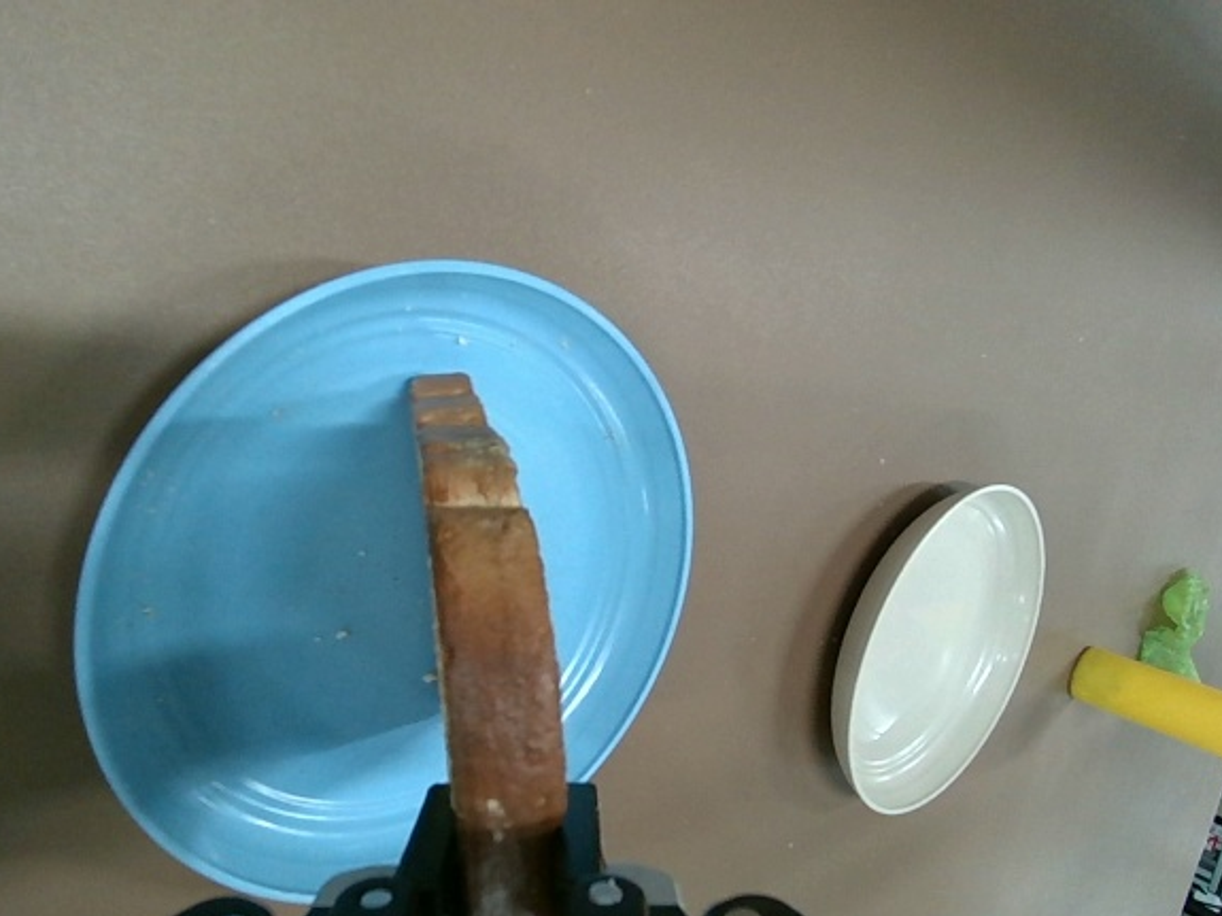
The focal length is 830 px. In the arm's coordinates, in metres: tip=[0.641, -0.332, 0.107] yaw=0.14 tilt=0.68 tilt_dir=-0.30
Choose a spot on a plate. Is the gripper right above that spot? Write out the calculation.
Plate: at (258, 594)
Spot straight below the gripper: (317, 635)
Offset right in the picture ~ -0.015 m
Offset up in the picture ~ 0.018 m
Picture right, in the arm's axes = (cos(yaw), sin(yaw)) = (cos(0.14), sin(0.14)) = (0.990, 0.140)
Picture up, in the arm's axes = (-sin(yaw), cos(yaw)) = (-0.140, 0.990)
Move = offset right * picture right + offset up * picture up = -0.015 * (0.990, 0.140) + 0.018 * (-0.140, 0.990) = (-0.017, 0.016) m
New position = tip + move = (0.641, -0.332) + (-0.017, 0.016) = (0.624, -0.316) m
Distance to move = sqrt((-0.017)**2 + 0.016**2) = 0.023 m
Lined up (within 0.02 m)? 0.023 >= 0.02, so no
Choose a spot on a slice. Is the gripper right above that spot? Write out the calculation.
Slice: at (491, 617)
Spot straight below the gripper: (317, 635)
Offset right in the picture ~ -0.008 m (measured in the arm's xy plane; from this camera angle, the point appears right of the landing spot)
Offset up in the picture ~ 0.056 m
Picture right, in the arm's axes = (cos(yaw), sin(yaw)) = (cos(0.14), sin(0.14)) = (0.990, 0.140)
Picture up, in the arm's axes = (-sin(yaw), cos(yaw)) = (-0.140, 0.990)
Move = offset right * picture right + offset up * picture up = -0.008 * (0.990, 0.140) + 0.056 * (-0.140, 0.990) = (-0.016, 0.054) m
New position = tip + move = (0.641, -0.332) + (-0.016, 0.054) = (0.625, -0.278) m
Distance to move = sqrt((-0.016)**2 + 0.054**2) = 0.056 m
Lined up (within 0.02 m)? 0.056 >= 0.02, so no
